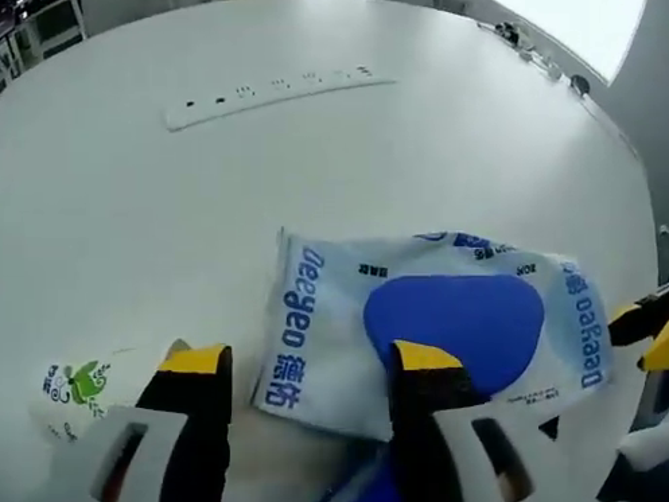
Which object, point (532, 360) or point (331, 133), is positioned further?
point (331, 133)

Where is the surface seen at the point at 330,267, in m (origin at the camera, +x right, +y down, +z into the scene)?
(-0.002, 0.009, 0.159)

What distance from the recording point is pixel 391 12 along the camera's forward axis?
0.588 meters

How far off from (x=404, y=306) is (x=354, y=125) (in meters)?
0.183

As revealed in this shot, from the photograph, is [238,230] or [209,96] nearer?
[238,230]

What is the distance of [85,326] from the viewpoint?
123mm

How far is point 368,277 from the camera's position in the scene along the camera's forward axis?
16.0 cm

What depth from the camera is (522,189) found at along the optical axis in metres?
0.260

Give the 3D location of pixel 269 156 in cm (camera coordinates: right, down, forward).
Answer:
(-5.1, -7.5, 21.4)

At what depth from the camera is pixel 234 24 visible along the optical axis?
0.379 m

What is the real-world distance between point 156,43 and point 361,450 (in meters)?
0.590

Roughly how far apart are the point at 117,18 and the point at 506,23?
1796mm

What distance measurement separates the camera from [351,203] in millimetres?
205

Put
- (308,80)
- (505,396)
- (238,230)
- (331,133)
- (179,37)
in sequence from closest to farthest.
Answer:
(505,396) → (238,230) → (331,133) → (308,80) → (179,37)

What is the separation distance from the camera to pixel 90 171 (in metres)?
0.176

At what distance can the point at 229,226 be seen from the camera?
0.178 meters

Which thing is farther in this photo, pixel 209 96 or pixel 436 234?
pixel 209 96

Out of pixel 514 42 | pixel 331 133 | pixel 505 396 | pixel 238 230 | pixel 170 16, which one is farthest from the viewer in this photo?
pixel 514 42

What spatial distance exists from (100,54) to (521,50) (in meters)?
1.416

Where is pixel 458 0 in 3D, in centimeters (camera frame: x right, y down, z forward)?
(105.4, -191.6, 142.0)

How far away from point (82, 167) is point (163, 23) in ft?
1.581

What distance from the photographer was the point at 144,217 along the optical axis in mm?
168

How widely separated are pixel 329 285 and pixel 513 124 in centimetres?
39.4
